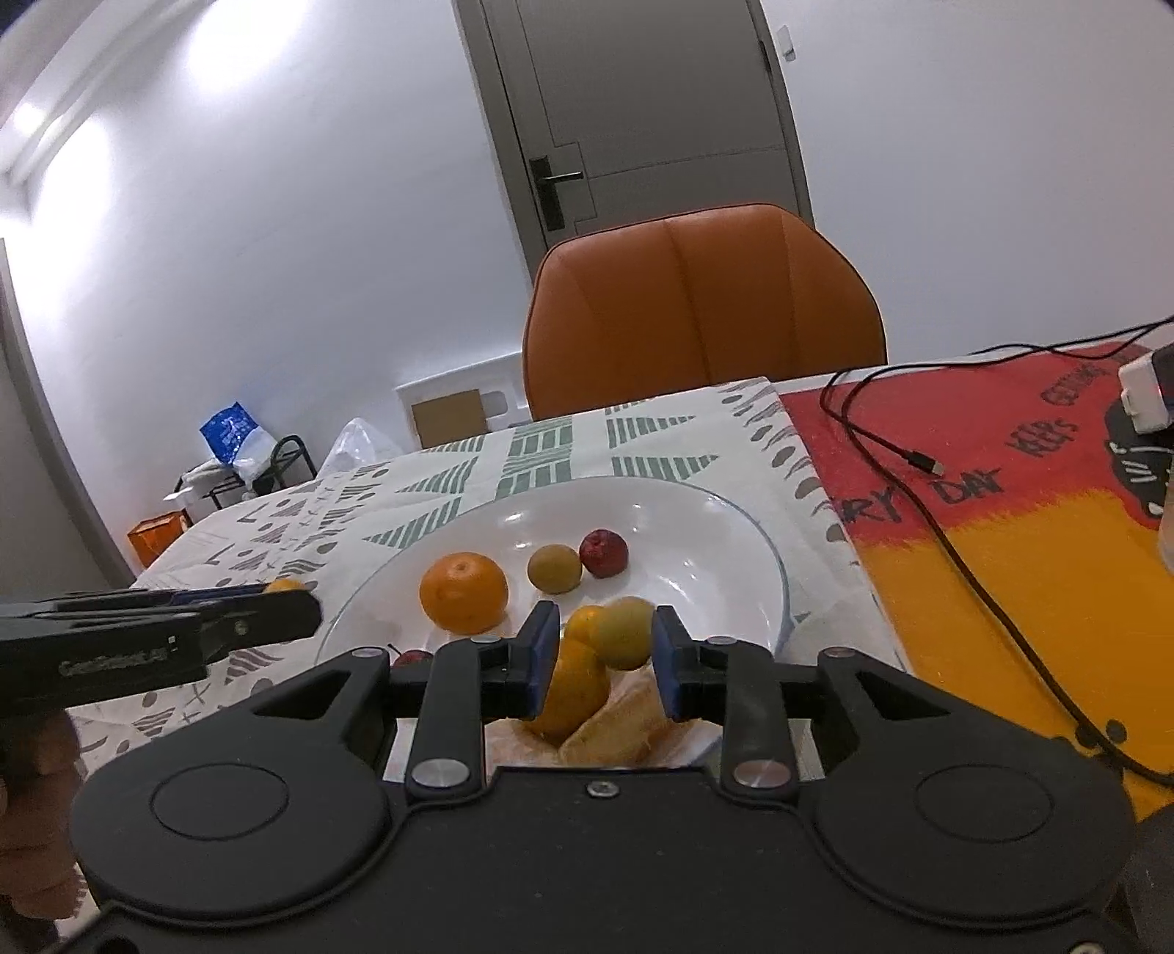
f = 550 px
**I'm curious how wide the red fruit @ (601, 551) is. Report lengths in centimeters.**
2.4

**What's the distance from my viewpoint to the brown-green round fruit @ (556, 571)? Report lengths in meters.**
0.272

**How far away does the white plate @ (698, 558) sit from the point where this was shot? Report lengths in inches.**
10.0

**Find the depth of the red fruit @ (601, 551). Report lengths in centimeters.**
27.4

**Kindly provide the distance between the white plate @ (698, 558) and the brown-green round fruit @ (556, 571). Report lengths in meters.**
0.071

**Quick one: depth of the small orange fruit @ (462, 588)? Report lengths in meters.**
0.254

